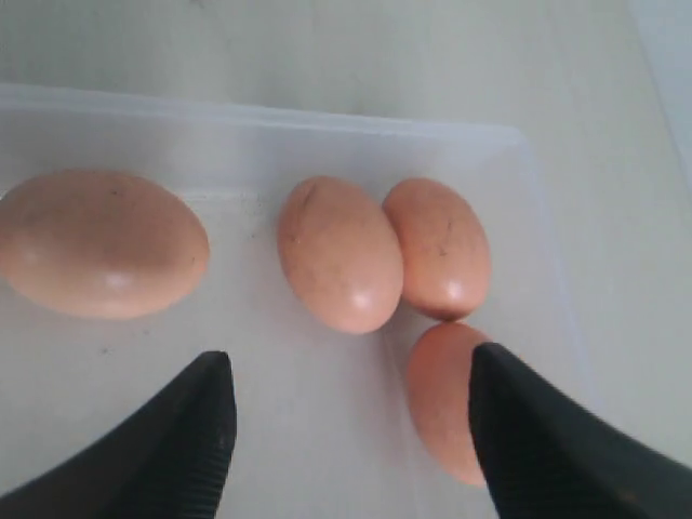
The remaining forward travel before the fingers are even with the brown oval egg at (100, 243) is 3 cm.
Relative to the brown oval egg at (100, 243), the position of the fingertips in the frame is lower.
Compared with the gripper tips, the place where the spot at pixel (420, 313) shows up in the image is higher.
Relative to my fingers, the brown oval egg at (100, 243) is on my left.
